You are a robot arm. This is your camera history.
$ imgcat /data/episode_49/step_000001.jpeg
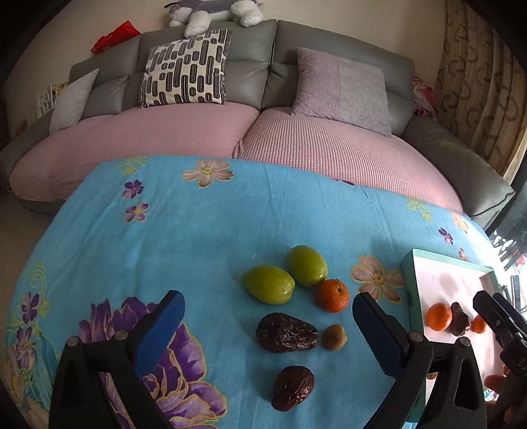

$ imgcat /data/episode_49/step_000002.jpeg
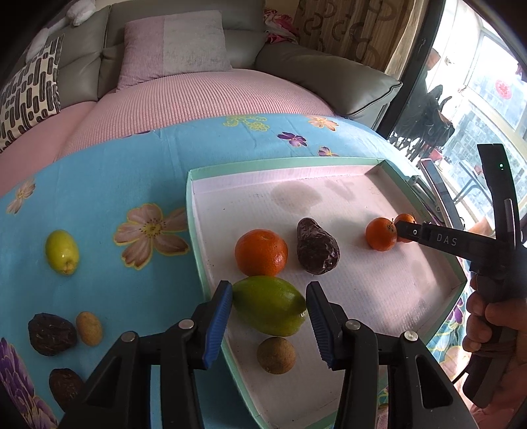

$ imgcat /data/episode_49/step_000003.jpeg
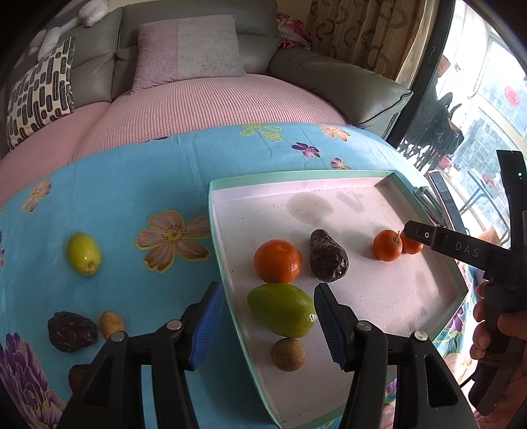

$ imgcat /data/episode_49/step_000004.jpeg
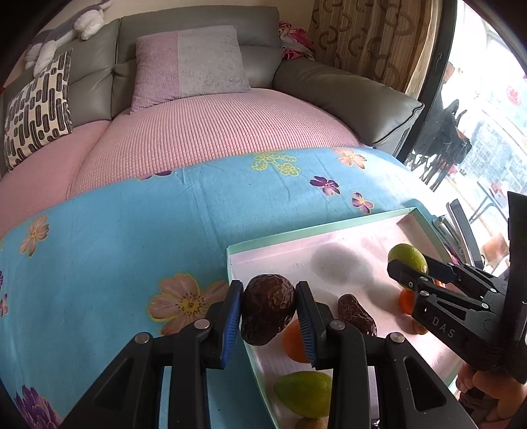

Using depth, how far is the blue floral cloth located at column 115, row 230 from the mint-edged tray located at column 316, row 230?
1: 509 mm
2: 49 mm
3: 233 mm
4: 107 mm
3
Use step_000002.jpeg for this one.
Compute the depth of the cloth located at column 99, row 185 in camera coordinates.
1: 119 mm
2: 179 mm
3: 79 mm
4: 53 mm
2
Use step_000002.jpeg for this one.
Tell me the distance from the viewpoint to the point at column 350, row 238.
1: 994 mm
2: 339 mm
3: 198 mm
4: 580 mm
3
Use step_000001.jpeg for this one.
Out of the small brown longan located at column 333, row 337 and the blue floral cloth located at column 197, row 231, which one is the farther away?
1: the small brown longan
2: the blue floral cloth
2
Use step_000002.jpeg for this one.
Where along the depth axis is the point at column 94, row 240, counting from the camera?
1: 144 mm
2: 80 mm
1
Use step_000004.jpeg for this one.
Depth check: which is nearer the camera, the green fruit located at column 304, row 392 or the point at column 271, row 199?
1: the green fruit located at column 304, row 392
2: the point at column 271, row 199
1
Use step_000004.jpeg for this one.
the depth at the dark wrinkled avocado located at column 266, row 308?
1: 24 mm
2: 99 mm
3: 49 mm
2
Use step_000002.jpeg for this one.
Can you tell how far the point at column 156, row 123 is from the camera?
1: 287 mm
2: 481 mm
1
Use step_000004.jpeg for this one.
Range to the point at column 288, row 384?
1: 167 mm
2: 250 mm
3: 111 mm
3
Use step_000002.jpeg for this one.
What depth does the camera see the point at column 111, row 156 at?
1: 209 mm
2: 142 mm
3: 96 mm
1
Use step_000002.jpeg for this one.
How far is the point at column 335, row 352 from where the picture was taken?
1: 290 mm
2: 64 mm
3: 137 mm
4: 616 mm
2
